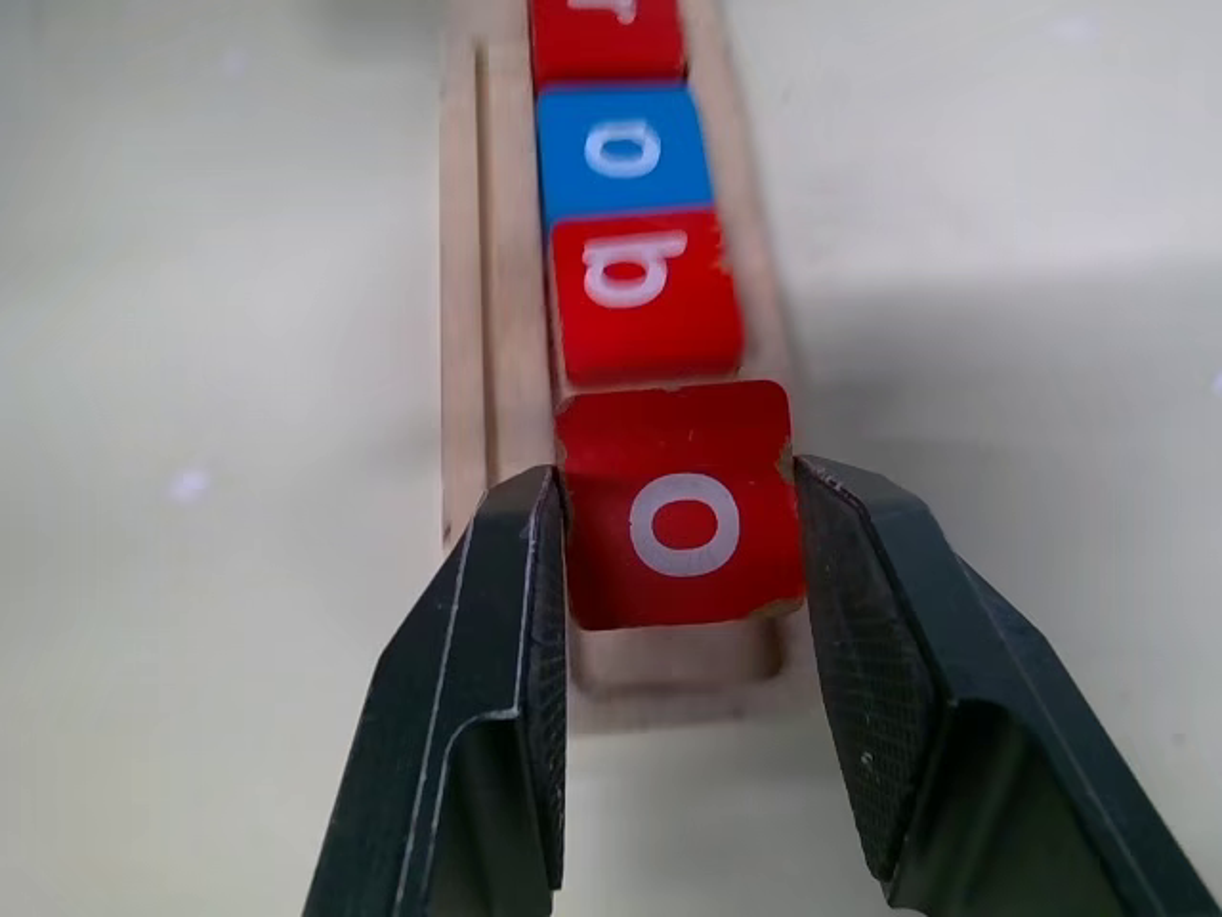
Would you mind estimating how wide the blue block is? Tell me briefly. roughly 1.2 inches
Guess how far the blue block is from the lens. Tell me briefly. Depth: 5.6 inches.
